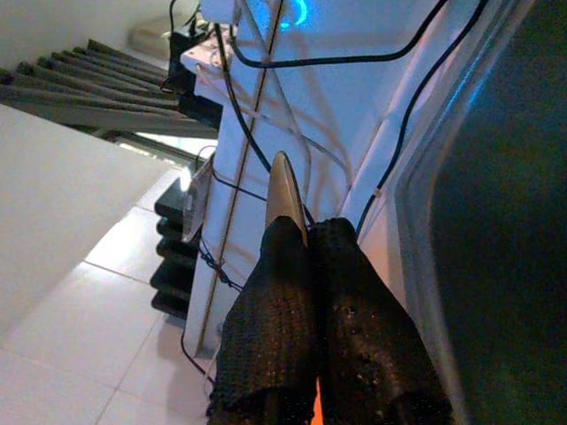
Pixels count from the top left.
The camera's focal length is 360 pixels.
### I'd like to know how much farther the spot at pixel x=380, y=114 is than the spot at pixel x=350, y=298 from where the camera is. (Unit: centimeters) Tell me briefly.
I'd say 39.0 centimeters.

### Estimate the true distance between the spot at pixel x=532, y=362 and the spot at pixel x=328, y=282. (Unit: centimeters) Tell me briefly.
About 23.2 centimeters.

### Measure how far the spot at pixel x=119, y=336 and the spot at pixel x=485, y=43 are from each other. (Unit: centimeters) Tell me briefly.
About 93.4 centimeters, straight-line.

